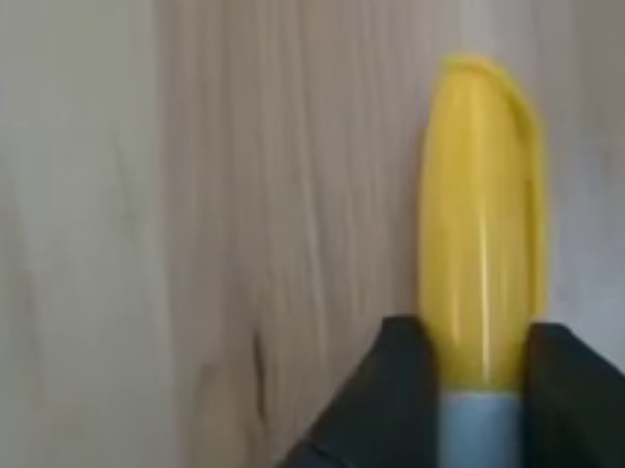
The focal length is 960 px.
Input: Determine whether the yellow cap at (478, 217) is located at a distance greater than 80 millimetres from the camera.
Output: Yes
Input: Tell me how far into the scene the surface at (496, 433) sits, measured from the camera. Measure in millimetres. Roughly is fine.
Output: Around 102 millimetres
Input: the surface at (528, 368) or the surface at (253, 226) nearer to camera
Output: The surface at (528, 368)
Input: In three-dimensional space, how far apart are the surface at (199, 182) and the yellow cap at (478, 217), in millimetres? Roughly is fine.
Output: Around 35 millimetres
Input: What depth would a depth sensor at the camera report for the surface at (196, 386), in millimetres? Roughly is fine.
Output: Around 116 millimetres
